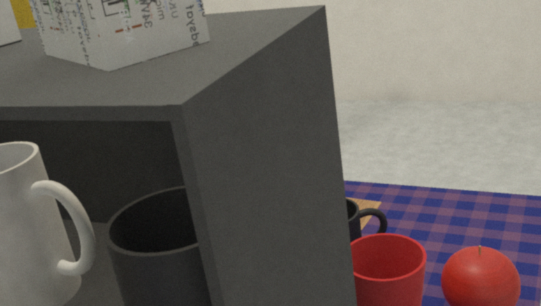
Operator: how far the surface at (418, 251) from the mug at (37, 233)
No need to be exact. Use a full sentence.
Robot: Going straight from the surface at (418, 251) to the mug at (37, 233) covers 371 mm.
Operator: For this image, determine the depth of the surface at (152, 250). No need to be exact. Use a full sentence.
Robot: Measured from the camera, the surface at (152, 250) is 371 mm away.
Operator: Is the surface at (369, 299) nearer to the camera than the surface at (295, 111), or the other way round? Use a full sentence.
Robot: Looking at the surface at (295, 111) and the surface at (369, 299), what sits nearer the lens is the surface at (295, 111).
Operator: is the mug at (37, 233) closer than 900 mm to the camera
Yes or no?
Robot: yes
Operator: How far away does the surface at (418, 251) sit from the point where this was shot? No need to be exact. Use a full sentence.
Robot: The distance from the camera to the surface at (418, 251) is 596 mm.
